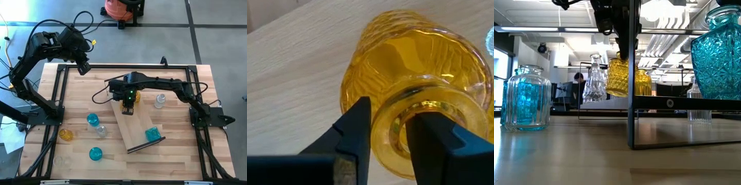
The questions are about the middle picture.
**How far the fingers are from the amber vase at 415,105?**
2.2 centimeters.

